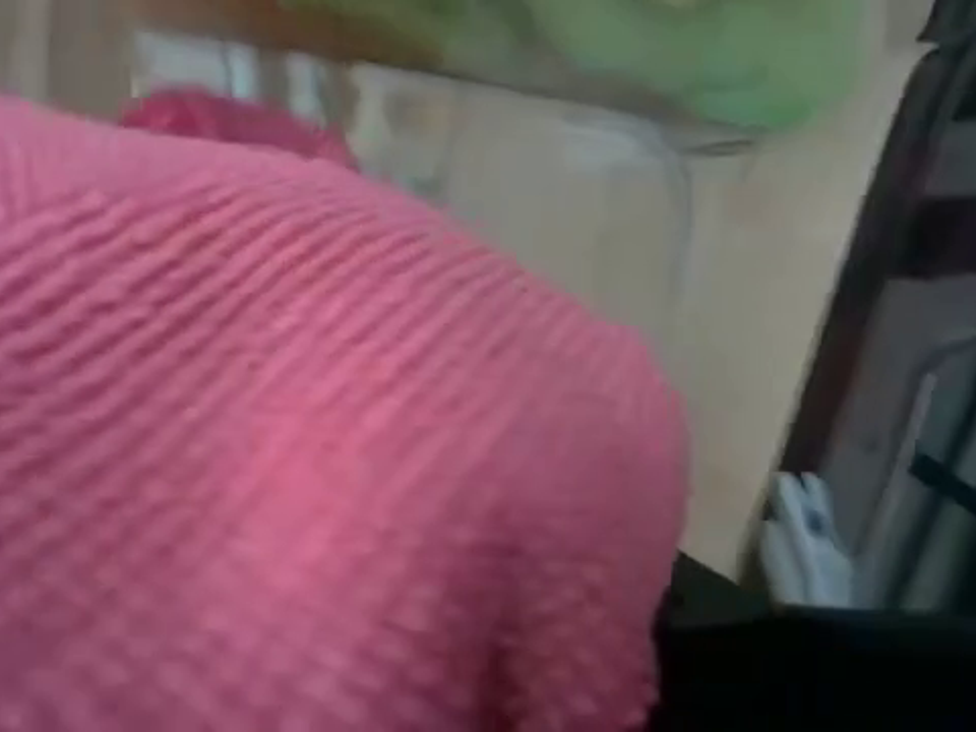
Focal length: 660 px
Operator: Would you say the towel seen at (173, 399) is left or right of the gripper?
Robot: left
